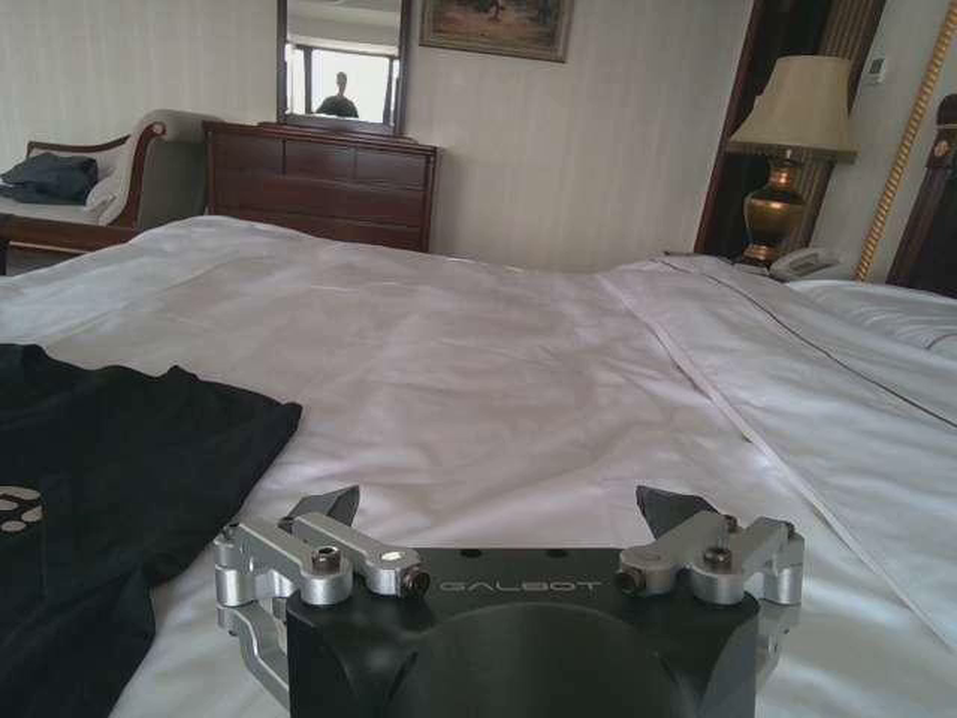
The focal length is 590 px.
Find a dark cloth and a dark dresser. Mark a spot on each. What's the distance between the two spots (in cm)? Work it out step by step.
Dark cloth: pixel (48, 178), depth: about 288.2 cm
Dark dresser: pixel (334, 186), depth: about 297.7 cm
Difference in the image plane: about 140.6 cm
Depth difference = 297.7 - 288.2 = 9.5 cm
Total distance = sqrt(difference in the image plane^2 + depth difference^2) = sqrt(140.6^2 + 9.5^2) = 140.9 cm
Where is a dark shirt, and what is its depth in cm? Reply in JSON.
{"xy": [337, 105], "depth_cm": 326.0}
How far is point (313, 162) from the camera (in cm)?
293.8
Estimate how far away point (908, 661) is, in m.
0.388
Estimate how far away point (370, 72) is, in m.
3.201
